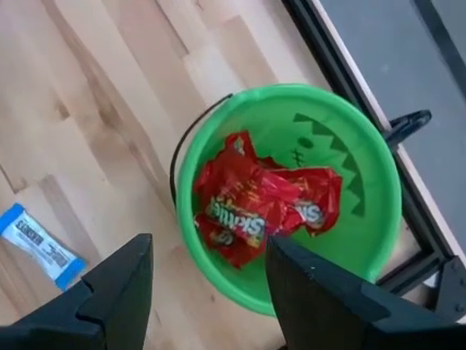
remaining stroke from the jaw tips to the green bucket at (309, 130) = 204 millimeters
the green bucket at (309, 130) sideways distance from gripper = right by 95 millimeters
